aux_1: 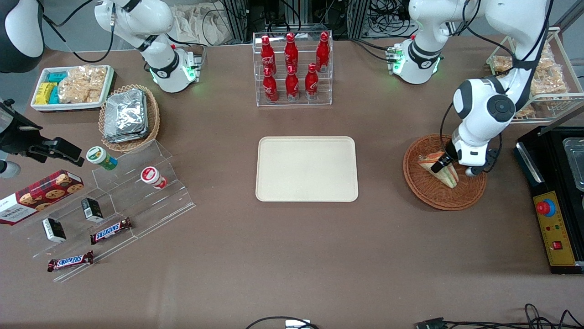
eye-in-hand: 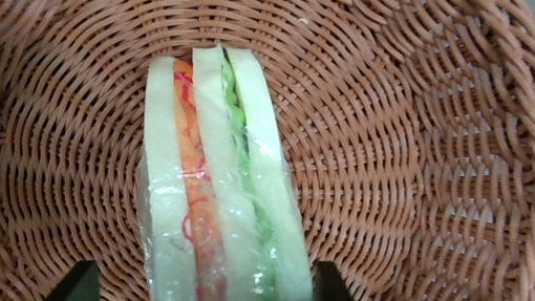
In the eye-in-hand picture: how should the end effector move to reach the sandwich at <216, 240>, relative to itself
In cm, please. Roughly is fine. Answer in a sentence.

The move is 0 cm right, 3 cm up and 3 cm back.

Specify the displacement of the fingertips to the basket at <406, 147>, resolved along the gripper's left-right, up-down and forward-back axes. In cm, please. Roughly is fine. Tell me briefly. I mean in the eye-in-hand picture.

Estimate: 9 cm right, 4 cm up and 4 cm forward.

